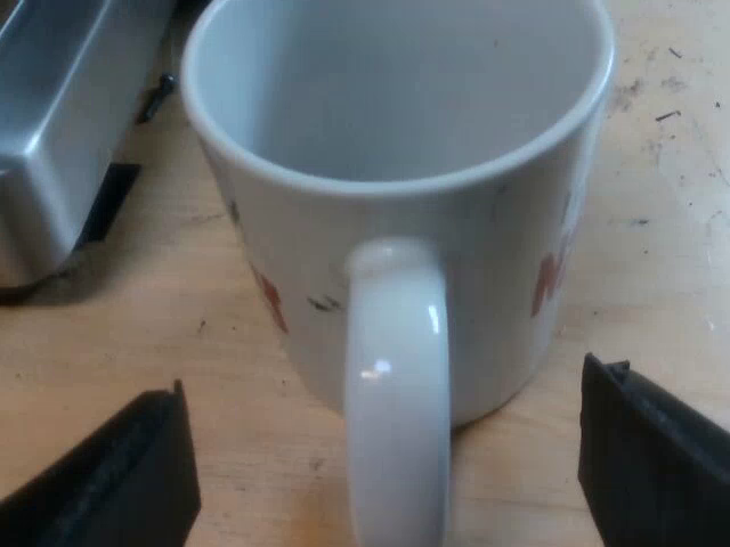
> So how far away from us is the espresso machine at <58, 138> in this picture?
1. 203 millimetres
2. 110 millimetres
1. 203 millimetres
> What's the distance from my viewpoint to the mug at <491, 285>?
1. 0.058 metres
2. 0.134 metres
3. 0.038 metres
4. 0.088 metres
2. 0.134 metres
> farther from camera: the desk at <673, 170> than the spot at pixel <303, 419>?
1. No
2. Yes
2. Yes
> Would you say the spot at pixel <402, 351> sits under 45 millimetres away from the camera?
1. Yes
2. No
2. No
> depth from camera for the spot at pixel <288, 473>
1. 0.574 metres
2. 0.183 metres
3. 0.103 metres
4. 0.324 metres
2. 0.183 metres
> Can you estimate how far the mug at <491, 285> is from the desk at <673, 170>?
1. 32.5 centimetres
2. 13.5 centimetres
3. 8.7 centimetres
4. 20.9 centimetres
2. 13.5 centimetres
